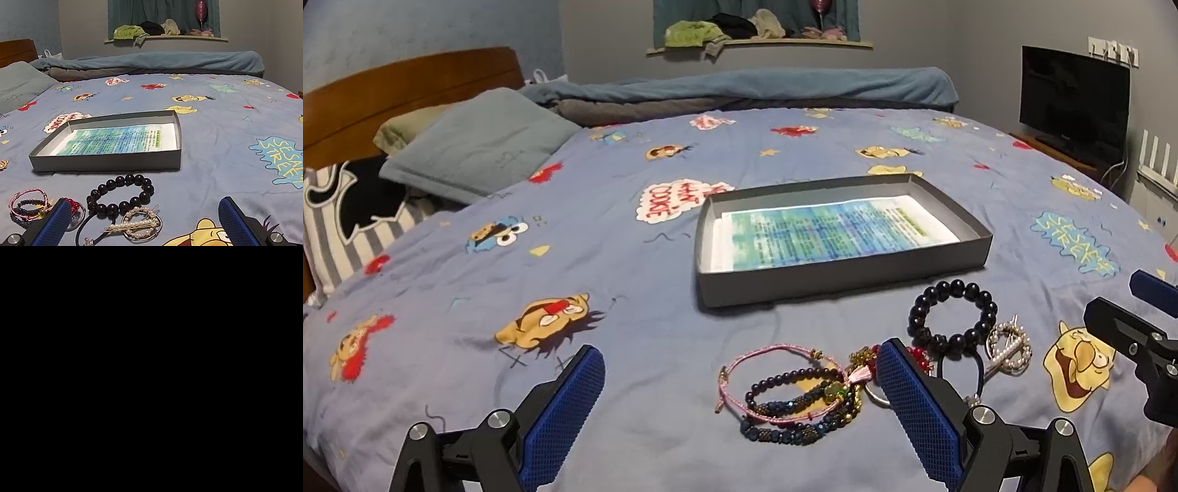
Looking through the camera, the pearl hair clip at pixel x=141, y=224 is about 186 millimeters away.
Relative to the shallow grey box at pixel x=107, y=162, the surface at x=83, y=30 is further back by 1935 millimeters.
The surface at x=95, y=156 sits 284 millimeters from the camera.
